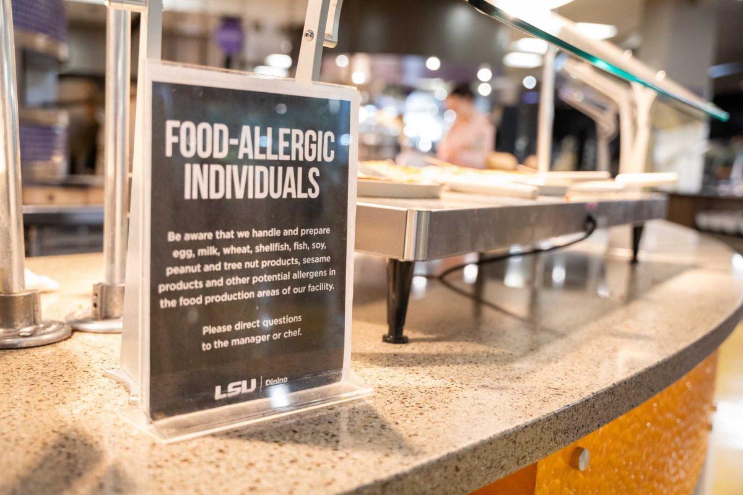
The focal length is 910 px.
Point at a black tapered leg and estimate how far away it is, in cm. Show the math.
Position in the image: (397, 298)
Endpoints: (394, 343), (400, 260)
Size in the image = sqrt((400 - 394)^2 + (343 - 260)^2) = 83 px
True size: about 8.8 cm
Distance = focal length * true size / size in the image = 910 * 8.8 / 83 = 96.5 cm
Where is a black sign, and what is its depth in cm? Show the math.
Position in the image: (246, 245)
Endpoints: (238, 399), (252, 90)
Size in the image = sqrt((252 - 238)^2 + (399 - 90)^2) = 309 px
True size: about 25.5 cm
Distance = focal length * true size / size in the image = 910 * 25.5 / 309 = 75.1 cm
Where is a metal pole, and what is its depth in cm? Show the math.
Position in the image: (116, 146)
Endpoints: (112, 284), (119, 10)
Size in the image = sqrt((119 - 112)^2 + (284 - 10)^2) = 274 px
True size: about 28.5 cm
Distance = focal length * true size / size in the image = 910 * 28.5 / 274 = 94.7 cm
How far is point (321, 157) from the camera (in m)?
0.789
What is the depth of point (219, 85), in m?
0.728
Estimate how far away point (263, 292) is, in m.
0.765
